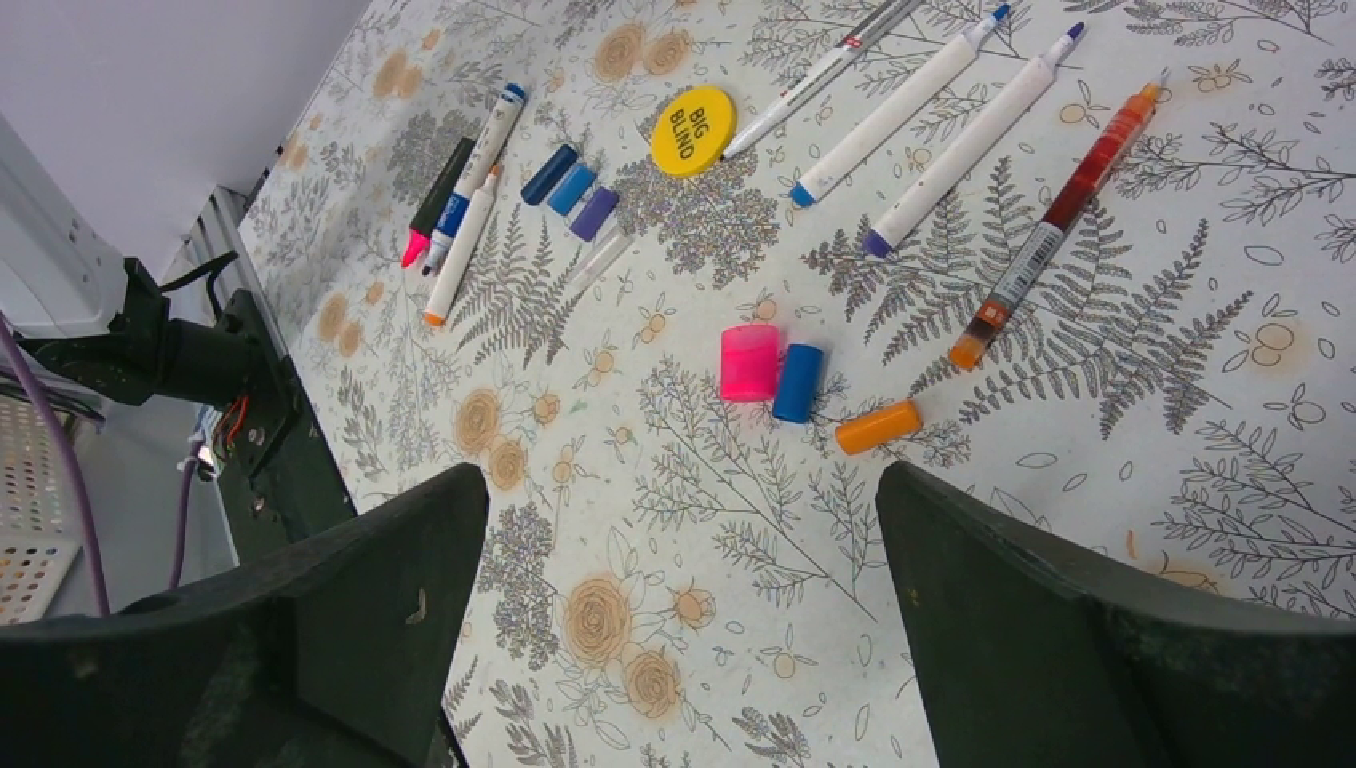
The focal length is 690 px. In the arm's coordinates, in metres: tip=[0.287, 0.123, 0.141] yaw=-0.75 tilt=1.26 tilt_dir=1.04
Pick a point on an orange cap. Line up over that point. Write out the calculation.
Orange cap: at (896, 420)
Where the gripper would land: (889, 537)
Offset right in the picture ≈ 0.009 m
Offset up in the picture ≈ 0.041 m
Picture right, in the arm's axes = (cos(yaw), sin(yaw)) = (cos(-0.75), sin(-0.75)) = (0.732, -0.682)
Picture up, in the arm's axes = (-sin(yaw), cos(yaw)) = (0.682, 0.732)
Move = offset right × picture right + offset up × picture up = 0.009 × (0.732, -0.682) + 0.041 × (0.682, 0.732) = (0.035, 0.024) m
Goal = tip + move = (0.287, 0.123) + (0.035, 0.024) = (0.322, 0.147) m
Distance to move = √(0.035² + 0.024²) = 0.042 m
Lined up to begin with (within 0.02 m)? 0.042 ≥ 0.02, so no
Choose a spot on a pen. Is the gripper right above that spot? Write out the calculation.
Pen: at (1132, 119)
Where the gripper would land: (889, 537)
Offset right in the picture ≈ 0.102 m
Offset up in the picture ≈ 0.134 m
Picture right, in the arm's axes = (cos(yaw), sin(yaw)) = (cos(-0.75), sin(-0.75)) = (0.732, -0.682)
Picture up, in the arm's axes = (-sin(yaw), cos(yaw)) = (0.682, 0.732)
Move = offset right × picture right + offset up × picture up = 0.102 × (0.732, -0.682) + 0.134 × (0.682, 0.732) = (0.166, 0.029) m
Goal = tip + move = (0.287, 0.123) + (0.166, 0.029) = (0.453, 0.152) m
Distance to move = √(0.166² + 0.029²) = 0.169 m
Lined up (within 0.02 m)? 0.169 ≥ 0.02, so no
